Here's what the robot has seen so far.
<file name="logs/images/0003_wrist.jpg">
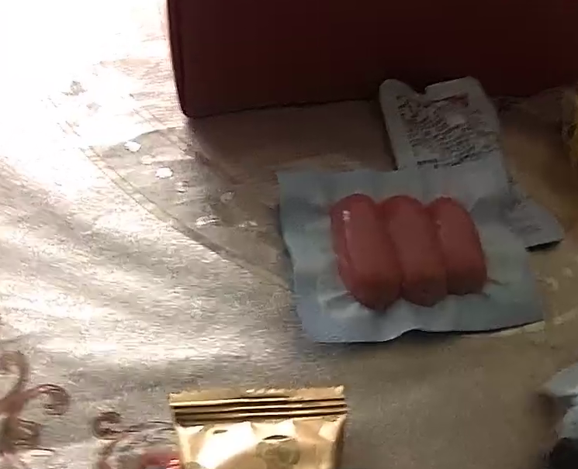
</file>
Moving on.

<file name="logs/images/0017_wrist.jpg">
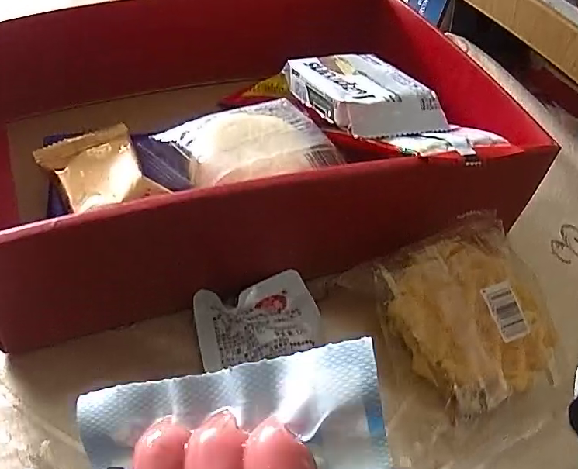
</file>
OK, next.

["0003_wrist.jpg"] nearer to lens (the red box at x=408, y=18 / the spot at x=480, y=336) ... the spot at x=480, y=336
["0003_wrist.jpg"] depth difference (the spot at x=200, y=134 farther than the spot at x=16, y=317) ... 0.06m
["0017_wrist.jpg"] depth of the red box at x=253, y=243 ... 0.23m
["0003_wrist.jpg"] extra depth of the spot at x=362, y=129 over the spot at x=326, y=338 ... 0.06m
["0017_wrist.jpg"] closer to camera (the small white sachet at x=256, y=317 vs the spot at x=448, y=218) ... the small white sachet at x=256, y=317
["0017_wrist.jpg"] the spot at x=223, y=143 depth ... 0.26m
